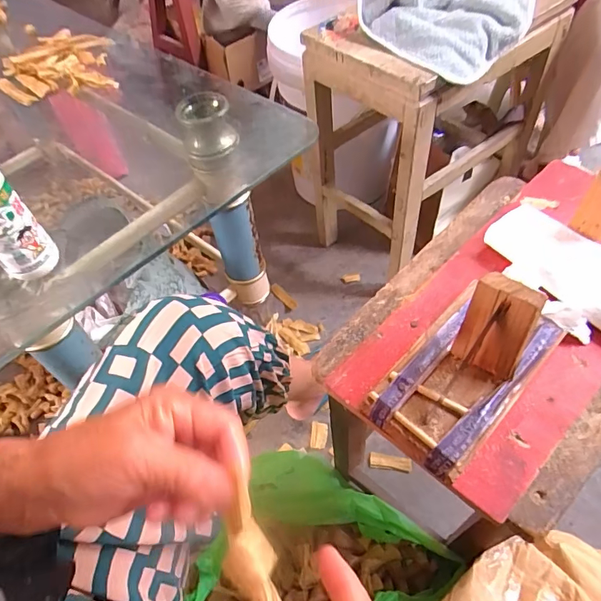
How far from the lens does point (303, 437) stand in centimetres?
77.9

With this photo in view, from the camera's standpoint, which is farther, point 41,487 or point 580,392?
point 580,392

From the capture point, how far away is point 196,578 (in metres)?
0.476

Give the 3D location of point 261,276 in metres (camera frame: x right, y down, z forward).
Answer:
(-0.073, -0.038, 0.859)

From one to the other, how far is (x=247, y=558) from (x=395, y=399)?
0.168 metres

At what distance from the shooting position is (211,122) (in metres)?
0.625

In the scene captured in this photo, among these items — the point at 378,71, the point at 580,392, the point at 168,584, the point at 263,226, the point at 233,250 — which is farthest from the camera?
the point at 263,226

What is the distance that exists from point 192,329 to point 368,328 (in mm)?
161

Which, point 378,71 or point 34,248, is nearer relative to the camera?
point 34,248

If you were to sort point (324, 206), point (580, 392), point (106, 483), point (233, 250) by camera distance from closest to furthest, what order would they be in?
point (106, 483), point (580, 392), point (233, 250), point (324, 206)

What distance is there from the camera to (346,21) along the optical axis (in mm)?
755

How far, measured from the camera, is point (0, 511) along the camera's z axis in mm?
227

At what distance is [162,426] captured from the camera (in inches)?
9.19

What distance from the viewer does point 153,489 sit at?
0.218 metres

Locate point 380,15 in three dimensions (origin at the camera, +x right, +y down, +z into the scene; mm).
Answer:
(118, -405, 716)

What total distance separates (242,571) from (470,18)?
2.426ft

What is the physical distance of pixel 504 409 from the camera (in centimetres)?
31.5

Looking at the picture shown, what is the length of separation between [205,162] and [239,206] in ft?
0.306

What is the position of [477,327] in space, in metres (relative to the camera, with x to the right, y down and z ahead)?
(0.129, 0.022, 0.322)

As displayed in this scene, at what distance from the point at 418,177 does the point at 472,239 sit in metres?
0.331

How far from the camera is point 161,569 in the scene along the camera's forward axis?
14.88 inches

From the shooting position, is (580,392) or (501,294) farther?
(580,392)

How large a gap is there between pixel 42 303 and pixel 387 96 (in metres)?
0.540
